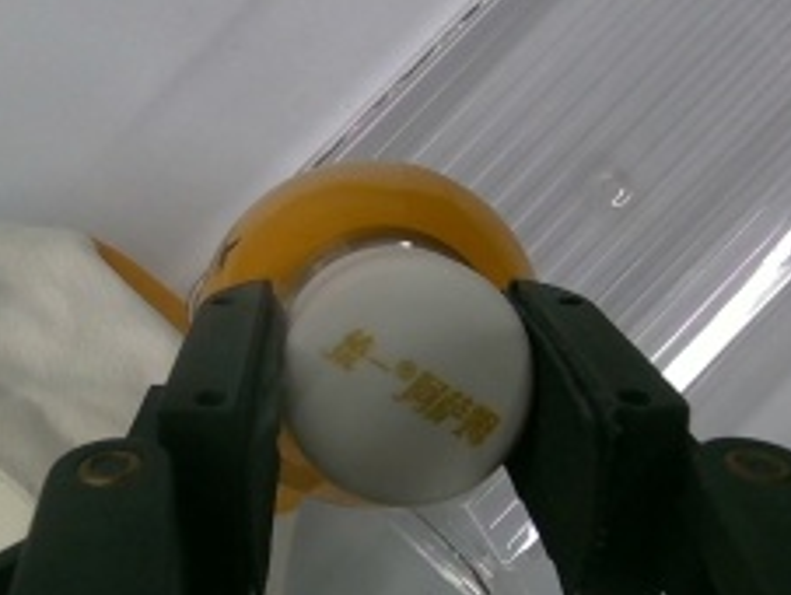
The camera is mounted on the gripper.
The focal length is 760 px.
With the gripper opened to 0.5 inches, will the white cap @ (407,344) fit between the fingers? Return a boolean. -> false
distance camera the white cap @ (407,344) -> 3.5 inches
